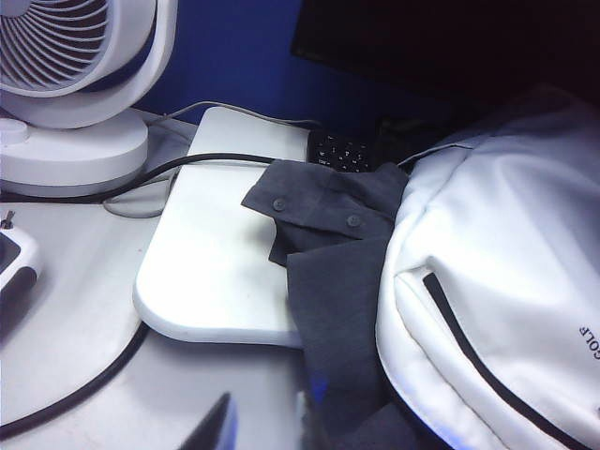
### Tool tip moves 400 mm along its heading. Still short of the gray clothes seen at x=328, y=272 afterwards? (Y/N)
N

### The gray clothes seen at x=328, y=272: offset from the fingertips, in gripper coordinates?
Right 22 mm, down 98 mm, forward 187 mm

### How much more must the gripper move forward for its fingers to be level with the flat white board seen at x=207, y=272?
Approx. 232 mm

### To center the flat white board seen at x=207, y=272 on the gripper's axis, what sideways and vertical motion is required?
Left 78 mm, down 131 mm

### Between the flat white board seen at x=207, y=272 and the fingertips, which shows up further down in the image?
The fingertips

